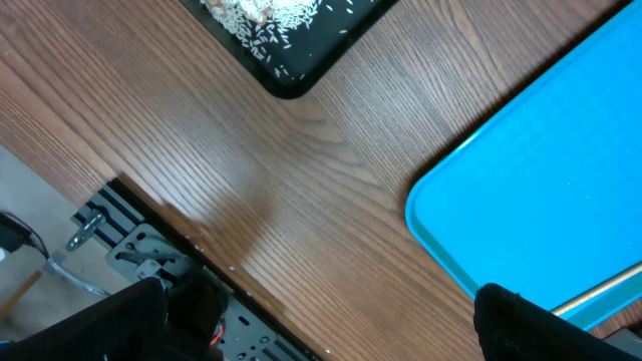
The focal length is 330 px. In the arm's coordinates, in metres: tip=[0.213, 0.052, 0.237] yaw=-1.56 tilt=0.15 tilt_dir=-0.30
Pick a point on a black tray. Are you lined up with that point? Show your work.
Black tray: at (319, 44)
Spot straight below the gripper: (311, 137)
Error right in the image ≈ 0.008 m
Error up in the image ≈ 0.089 m
Image right, in the arm's axes = (cos(yaw), sin(yaw)) = (cos(-1.56), sin(-1.56)) = (0.011, -1.000)
Image up, in the arm's axes = (-sin(yaw), cos(yaw)) = (1.000, 0.011)
Move = error right * image right + error up * image up = 0.008 * (0.011, -1.000) + 0.089 * (1.000, 0.011) = (0.089, -0.007) m
New position = tip + move = (0.213, 0.052) + (0.089, -0.007) = (0.302, 0.045) m
Length of the move = sqrt(0.089^2 + (-0.007)^2) = 0.089 m
Lined up (within 0.02 m)? 0.089 >= 0.02, so no
